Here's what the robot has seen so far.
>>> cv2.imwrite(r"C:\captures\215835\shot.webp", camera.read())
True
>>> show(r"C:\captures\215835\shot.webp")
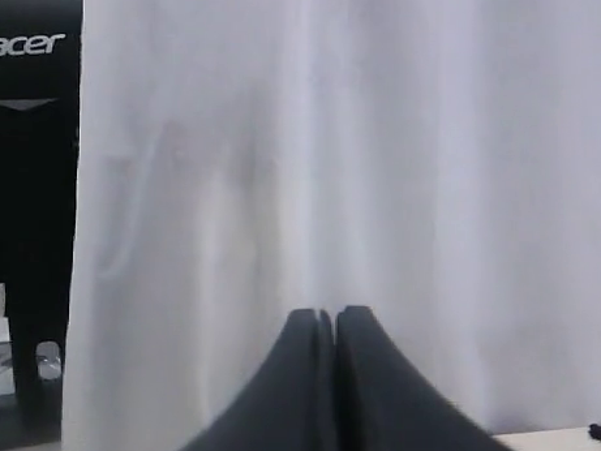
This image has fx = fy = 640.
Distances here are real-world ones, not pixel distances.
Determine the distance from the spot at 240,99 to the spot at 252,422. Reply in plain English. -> Measured point to point, the spot at 240,99 and the spot at 252,422 are 60.3 centimeters apart.
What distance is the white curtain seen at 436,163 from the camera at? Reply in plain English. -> Seen from the camera, the white curtain seen at 436,163 lies at a depth of 67.7 centimeters.
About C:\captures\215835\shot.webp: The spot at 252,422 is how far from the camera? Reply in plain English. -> As far as I can tell, the spot at 252,422 is 7.8 centimeters from the camera.
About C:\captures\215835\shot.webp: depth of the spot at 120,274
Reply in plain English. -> In camera coordinates, the spot at 120,274 has a depth of 67.6 centimeters.
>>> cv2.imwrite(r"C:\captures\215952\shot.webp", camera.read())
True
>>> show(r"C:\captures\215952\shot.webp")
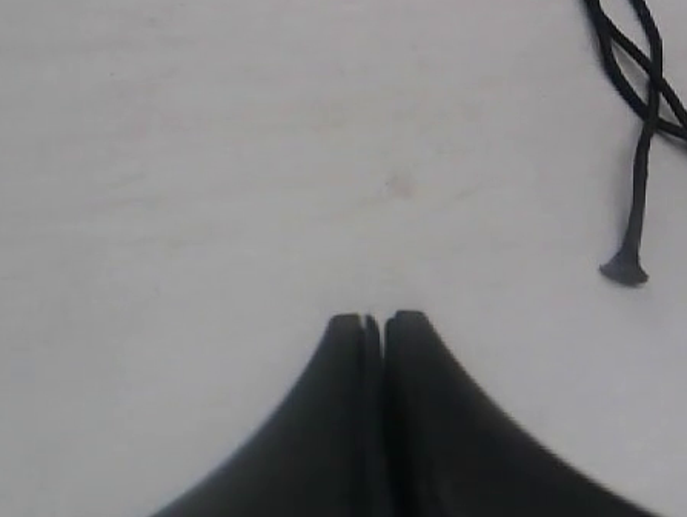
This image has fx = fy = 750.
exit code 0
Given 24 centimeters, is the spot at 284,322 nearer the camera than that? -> nope
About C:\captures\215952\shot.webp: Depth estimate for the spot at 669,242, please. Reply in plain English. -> The spot at 669,242 sits 40.5 centimeters from the camera.
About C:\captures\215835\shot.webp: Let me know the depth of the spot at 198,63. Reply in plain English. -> The depth of the spot at 198,63 is 65.5 centimeters.
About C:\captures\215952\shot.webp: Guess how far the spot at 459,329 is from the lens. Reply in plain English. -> The spot at 459,329 is at a depth of 36.7 centimeters.
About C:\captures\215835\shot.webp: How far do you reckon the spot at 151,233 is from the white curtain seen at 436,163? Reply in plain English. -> Measured in 3D, the distance from the spot at 151,233 to the white curtain seen at 436,163 is 30.7 centimeters.
